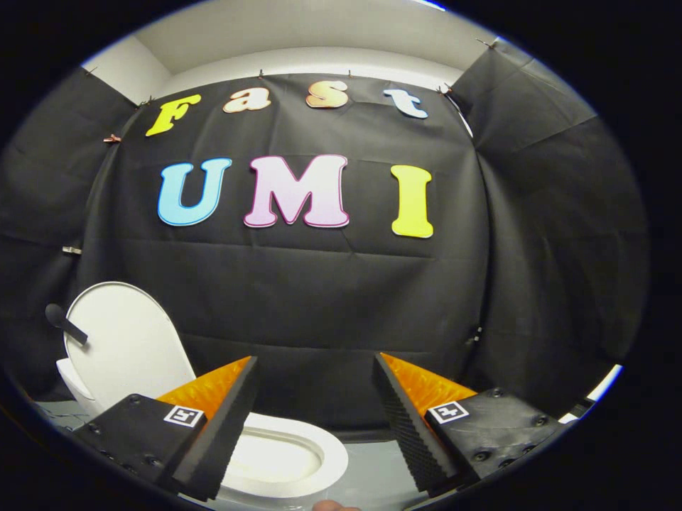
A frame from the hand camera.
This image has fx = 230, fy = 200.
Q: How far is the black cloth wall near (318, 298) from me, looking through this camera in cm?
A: Roughly 74.5 cm.
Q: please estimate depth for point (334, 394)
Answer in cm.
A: Estimated at 69.6 cm.
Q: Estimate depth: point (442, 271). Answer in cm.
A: Depth: 80.9 cm.
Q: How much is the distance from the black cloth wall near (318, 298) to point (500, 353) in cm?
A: approx 75.6 cm
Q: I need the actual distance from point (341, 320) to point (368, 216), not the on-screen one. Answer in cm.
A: About 42.0 cm.
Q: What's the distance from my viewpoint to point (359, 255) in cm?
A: Its depth is about 78.1 cm.
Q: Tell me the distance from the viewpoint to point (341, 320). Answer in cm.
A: Maybe 74.2 cm.
